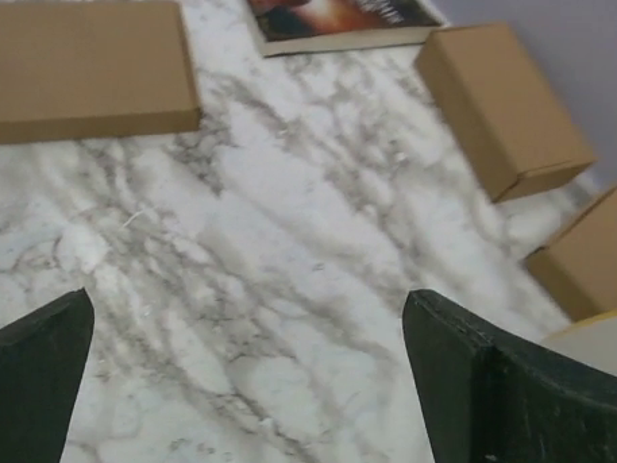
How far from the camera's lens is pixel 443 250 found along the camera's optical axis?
0.489 metres

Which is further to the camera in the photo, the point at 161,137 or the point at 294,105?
the point at 294,105

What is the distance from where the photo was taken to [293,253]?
0.450 metres

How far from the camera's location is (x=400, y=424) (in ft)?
1.335

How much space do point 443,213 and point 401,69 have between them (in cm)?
17.8

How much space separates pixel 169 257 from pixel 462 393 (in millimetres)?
343

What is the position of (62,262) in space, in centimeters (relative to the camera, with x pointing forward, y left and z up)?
(39.7, 19.0, -2.4)

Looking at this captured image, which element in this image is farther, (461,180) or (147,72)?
(461,180)

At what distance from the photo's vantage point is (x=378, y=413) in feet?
1.334

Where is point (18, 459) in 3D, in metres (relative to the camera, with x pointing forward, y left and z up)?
(0.099, 0.057, -0.045)

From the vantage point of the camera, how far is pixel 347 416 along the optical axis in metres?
0.399

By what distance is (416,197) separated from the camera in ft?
1.669

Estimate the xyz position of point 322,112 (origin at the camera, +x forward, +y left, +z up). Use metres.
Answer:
(0.528, -0.013, 0.117)

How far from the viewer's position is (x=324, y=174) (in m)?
0.495

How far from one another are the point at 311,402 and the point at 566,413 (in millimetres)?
342

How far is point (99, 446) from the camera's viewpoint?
348 millimetres

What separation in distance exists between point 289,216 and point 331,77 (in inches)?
6.90

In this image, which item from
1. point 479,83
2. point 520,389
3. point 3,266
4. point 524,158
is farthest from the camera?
point 479,83

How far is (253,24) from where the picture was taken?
0.547 meters

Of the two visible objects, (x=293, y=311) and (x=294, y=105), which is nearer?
(x=293, y=311)

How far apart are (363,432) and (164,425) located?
146mm

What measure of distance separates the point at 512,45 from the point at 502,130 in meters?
0.120

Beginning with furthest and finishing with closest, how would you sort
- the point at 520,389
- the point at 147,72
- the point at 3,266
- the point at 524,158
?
the point at 524,158 → the point at 147,72 → the point at 3,266 → the point at 520,389
